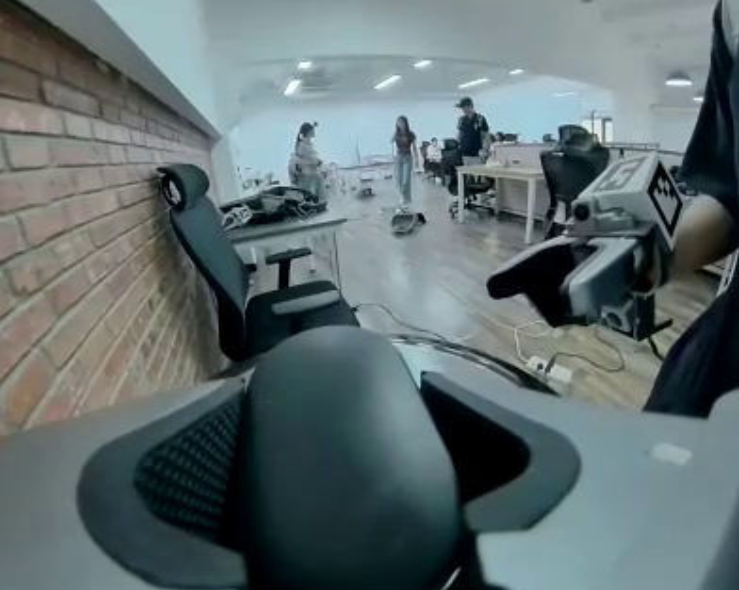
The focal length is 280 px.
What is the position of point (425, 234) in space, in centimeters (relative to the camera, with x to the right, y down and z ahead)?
(68.4, -71.8, 340.8)

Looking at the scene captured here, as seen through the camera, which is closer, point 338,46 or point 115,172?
point 115,172

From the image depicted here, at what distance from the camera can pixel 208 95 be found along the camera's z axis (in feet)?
4.678

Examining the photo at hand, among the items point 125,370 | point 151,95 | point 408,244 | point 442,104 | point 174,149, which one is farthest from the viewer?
point 442,104

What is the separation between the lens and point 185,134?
1.249 m

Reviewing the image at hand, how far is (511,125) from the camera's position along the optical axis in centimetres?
408.4

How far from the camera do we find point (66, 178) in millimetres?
310

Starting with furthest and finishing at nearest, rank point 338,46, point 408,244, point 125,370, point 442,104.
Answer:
point 442,104
point 408,244
point 338,46
point 125,370

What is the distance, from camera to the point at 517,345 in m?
1.624

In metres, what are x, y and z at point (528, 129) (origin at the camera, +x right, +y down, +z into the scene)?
(2.724, -2.600, 3.971)

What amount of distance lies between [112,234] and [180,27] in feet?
3.292

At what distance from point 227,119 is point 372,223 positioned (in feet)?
7.972

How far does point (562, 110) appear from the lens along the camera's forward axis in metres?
3.578

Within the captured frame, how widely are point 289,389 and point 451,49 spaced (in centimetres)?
366.6

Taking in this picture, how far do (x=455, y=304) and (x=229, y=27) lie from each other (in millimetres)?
2975

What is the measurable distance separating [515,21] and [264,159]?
4.319 meters

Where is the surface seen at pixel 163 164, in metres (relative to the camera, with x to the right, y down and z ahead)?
(-0.794, -0.484, 0.847)

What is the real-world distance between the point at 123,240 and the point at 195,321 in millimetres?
552

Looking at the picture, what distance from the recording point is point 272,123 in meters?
4.098

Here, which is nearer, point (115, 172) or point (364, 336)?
point (364, 336)

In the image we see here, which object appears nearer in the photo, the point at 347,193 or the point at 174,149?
the point at 174,149

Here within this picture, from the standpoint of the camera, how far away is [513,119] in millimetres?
4035

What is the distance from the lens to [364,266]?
2.775 meters
